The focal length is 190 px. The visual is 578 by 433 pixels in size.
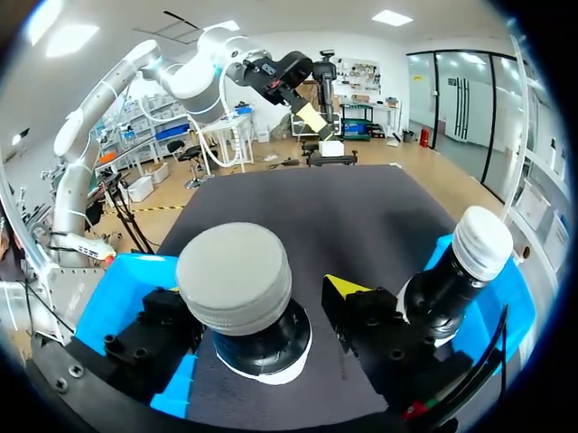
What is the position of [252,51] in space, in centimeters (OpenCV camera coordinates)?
(-4.8, -29.2, 25.7)

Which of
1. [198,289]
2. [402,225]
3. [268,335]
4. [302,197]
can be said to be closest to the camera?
[198,289]

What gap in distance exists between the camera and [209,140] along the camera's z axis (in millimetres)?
3874

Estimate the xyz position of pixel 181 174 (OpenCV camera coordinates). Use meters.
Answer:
(-1.548, -0.589, 2.759)

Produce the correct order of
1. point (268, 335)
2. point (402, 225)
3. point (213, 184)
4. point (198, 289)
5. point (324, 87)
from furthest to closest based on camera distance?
point (324, 87) > point (213, 184) > point (402, 225) > point (268, 335) > point (198, 289)

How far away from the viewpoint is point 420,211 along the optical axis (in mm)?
362

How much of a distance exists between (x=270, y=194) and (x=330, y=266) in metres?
0.255

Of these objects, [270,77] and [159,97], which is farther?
[159,97]

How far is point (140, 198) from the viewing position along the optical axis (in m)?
2.161

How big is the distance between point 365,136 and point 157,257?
157.76 inches

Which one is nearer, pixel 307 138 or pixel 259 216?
pixel 259 216

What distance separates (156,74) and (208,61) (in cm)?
28.4

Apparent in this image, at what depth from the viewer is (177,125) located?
3.610 meters

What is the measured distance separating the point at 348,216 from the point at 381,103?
14.850ft

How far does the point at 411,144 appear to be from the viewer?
3.097 m

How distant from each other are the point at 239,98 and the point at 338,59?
231.1 centimetres

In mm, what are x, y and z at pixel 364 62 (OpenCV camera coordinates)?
(1883, -3262, 2917)

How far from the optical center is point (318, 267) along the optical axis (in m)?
0.287

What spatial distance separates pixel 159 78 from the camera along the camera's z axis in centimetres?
39.1

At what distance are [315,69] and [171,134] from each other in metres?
3.280

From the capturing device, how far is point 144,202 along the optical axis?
7.078 feet

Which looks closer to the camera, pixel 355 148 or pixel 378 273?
pixel 378 273

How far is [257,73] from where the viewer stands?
26.6 cm
